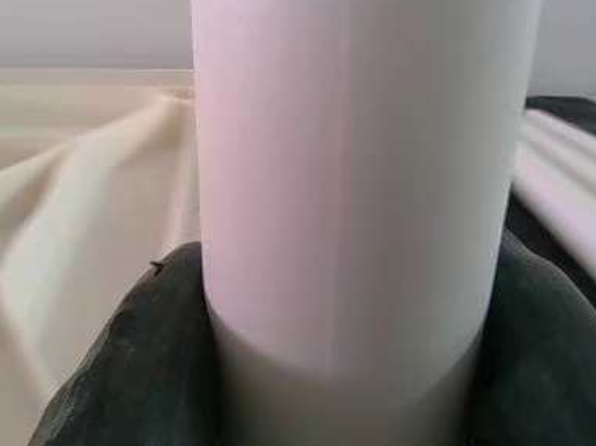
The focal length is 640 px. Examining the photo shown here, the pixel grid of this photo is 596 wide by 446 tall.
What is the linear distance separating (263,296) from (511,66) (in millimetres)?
32

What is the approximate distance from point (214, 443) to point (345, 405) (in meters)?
0.02

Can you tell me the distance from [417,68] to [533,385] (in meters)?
0.03

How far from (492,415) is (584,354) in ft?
0.04

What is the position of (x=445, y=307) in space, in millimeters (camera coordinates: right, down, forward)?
(15, 8, 64)

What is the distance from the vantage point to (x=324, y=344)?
0.209ft

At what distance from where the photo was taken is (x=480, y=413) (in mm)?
68

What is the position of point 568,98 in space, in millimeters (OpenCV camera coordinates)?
(283, -131, 672)

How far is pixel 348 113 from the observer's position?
2.24 inches

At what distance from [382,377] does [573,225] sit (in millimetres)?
343

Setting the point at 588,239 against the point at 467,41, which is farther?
the point at 588,239

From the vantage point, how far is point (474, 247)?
64 millimetres

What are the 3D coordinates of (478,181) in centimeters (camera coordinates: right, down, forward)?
(1.7, -0.4, 6.1)

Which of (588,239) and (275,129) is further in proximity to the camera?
(588,239)

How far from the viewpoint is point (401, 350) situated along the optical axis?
6.4cm

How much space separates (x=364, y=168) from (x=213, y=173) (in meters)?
0.02

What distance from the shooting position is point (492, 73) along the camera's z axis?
0.192 feet

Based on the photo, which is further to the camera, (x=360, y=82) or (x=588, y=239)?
(x=588, y=239)

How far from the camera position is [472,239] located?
0.207ft

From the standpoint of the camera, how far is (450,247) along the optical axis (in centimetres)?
6.2

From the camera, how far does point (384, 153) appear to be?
0.189 feet
